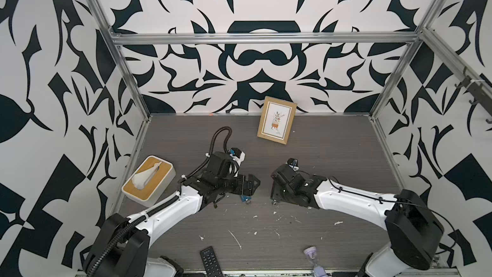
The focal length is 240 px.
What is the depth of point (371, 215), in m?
0.507
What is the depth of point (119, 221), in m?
0.448
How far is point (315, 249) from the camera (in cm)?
80.2
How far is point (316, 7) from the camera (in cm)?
88.3
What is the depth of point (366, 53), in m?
1.034
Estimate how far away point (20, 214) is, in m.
0.582
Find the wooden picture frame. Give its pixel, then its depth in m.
(276, 118), 1.097 m
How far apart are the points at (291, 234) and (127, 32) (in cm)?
99.5
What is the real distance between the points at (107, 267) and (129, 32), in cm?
86.0
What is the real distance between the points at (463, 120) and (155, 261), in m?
0.977
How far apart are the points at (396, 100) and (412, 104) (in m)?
0.113
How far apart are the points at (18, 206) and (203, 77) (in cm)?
78.3
